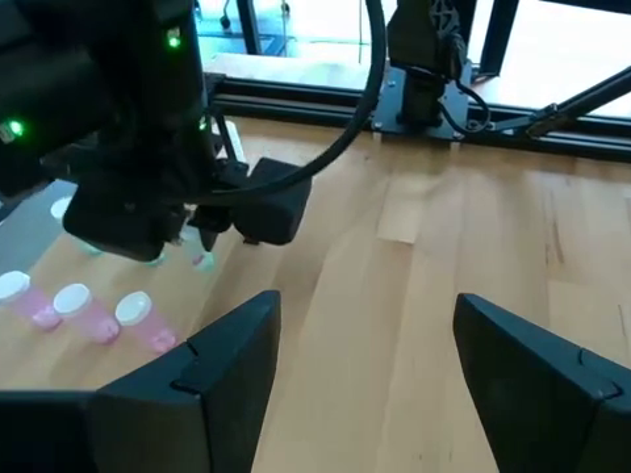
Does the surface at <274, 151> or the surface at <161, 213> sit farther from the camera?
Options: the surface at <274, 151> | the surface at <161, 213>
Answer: the surface at <274, 151>
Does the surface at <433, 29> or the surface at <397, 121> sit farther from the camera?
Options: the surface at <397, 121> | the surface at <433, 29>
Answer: the surface at <397, 121>
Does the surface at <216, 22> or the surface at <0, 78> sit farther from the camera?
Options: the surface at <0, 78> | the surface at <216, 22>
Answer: the surface at <216, 22>
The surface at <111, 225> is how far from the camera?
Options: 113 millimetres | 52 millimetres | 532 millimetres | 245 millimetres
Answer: 245 millimetres
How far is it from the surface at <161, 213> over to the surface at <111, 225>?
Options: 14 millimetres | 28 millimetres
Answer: 28 millimetres
